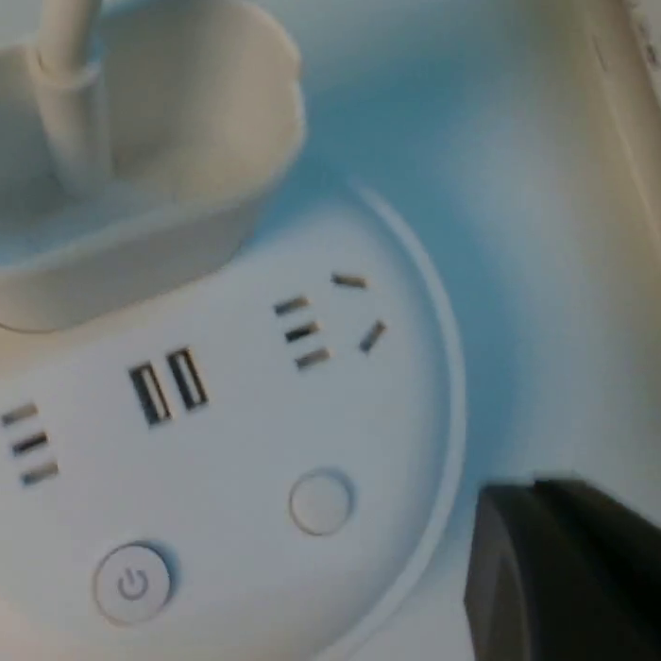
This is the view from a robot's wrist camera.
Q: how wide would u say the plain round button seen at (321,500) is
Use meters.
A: around 0.014 m
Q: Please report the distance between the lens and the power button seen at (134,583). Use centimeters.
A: around 18.7 cm
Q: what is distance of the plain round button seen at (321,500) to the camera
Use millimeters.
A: around 193 mm
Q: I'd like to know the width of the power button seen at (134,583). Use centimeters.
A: around 1.6 cm
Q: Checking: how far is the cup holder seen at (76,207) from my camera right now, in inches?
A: around 7.8 in
